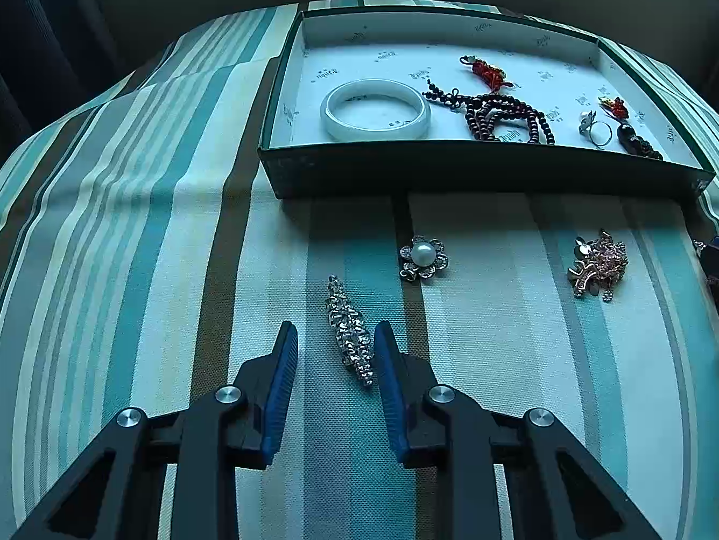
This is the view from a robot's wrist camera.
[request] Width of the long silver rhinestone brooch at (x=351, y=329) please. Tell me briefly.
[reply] Just about 0.5 inches.
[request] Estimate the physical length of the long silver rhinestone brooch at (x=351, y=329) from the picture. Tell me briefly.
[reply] Around 1.9 inches long.
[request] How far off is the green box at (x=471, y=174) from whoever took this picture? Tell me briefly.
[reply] Roughly 5.8 inches.
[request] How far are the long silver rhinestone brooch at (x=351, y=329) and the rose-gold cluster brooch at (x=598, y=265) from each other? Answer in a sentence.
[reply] I'd say 5.0 inches.
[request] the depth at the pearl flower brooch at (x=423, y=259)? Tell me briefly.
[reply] Roughly 5.4 inches.
